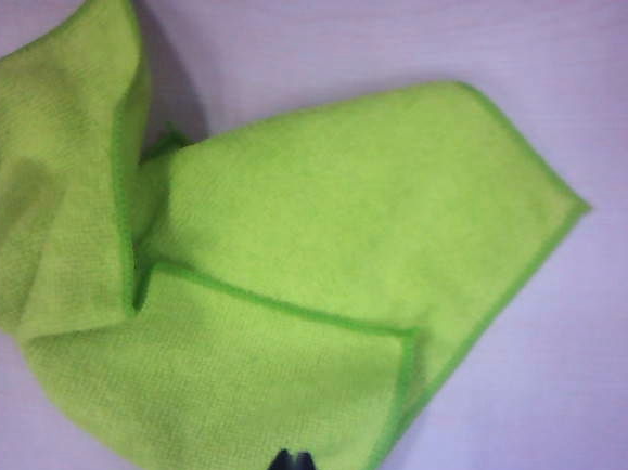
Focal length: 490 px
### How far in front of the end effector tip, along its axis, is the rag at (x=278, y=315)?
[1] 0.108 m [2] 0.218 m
[1]

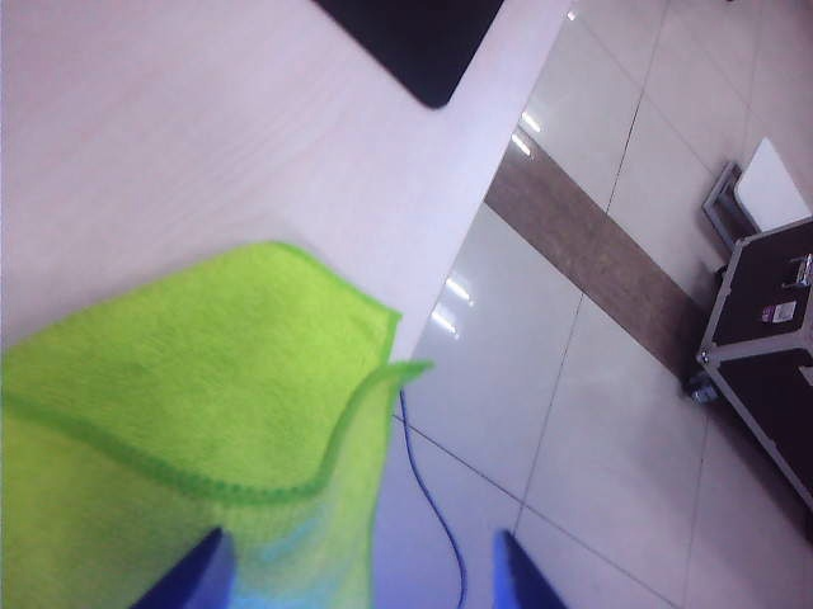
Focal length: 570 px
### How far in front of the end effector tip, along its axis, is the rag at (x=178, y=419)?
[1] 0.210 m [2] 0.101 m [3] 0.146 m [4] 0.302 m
[2]

